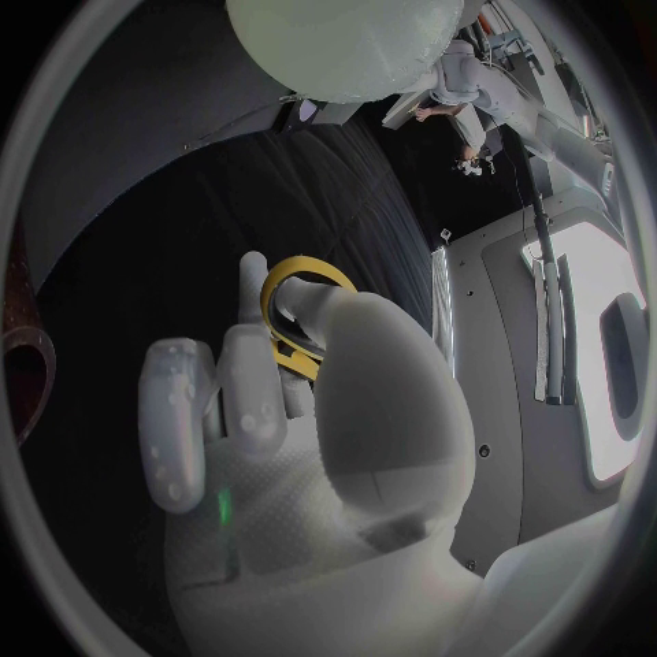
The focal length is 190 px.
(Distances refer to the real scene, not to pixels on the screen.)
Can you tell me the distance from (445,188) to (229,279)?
2.722 metres

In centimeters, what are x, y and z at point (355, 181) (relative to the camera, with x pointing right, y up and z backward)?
(22.4, 81.0, -111.5)

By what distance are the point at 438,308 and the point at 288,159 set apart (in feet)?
6.155

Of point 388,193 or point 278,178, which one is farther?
point 388,193

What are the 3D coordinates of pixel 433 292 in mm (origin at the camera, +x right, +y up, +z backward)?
(1344, 343, -1999)

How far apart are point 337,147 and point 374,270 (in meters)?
0.768

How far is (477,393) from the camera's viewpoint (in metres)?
1.118

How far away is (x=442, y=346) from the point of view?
1.543 meters

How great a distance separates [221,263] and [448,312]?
80.31 inches

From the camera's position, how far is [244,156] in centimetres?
54.2

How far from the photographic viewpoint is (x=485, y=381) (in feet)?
3.641

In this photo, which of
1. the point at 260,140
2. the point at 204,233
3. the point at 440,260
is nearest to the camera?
the point at 204,233

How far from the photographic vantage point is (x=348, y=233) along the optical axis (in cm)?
92.8

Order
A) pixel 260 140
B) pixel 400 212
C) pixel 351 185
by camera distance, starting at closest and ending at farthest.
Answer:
pixel 260 140, pixel 351 185, pixel 400 212

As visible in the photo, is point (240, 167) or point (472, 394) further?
point (472, 394)

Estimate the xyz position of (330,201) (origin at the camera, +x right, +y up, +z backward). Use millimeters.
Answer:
(39, 517, -866)

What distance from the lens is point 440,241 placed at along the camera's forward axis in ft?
7.566

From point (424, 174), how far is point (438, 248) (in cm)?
90.2

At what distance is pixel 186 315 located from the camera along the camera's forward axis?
0.381m

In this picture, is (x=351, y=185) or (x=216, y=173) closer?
(x=216, y=173)

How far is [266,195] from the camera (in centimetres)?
59.4

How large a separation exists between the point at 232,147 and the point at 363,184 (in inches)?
39.16

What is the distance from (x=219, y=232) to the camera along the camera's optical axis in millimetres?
461
